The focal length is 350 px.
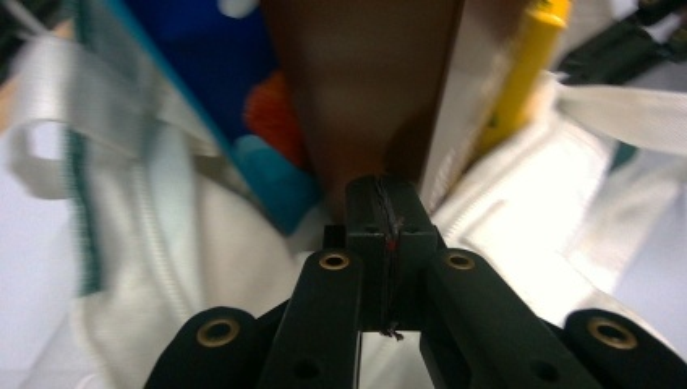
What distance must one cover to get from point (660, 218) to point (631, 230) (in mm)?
21

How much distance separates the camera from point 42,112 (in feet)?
0.286

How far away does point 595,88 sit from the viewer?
0.164 m

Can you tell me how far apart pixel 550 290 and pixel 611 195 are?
0.120 metres

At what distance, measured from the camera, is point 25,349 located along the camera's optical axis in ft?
0.655

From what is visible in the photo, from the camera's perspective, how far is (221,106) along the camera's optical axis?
0.373 ft

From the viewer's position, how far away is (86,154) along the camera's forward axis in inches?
3.86

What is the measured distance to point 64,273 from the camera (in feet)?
0.714

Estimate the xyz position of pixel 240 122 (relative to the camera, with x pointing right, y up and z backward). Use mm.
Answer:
(-37, 26, -125)

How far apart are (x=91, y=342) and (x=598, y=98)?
0.210m

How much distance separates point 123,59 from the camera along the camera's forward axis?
107 mm

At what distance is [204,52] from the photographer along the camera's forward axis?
0.099 meters

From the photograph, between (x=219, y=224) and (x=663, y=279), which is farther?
(x=663, y=279)

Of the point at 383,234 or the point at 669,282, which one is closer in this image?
the point at 383,234

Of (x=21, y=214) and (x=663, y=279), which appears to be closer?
(x=663, y=279)

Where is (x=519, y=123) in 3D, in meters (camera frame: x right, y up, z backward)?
(0.076, 0.031, -0.152)

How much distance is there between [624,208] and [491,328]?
0.573ft

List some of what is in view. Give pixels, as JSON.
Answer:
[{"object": "brown pack", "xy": [365, 89]}]
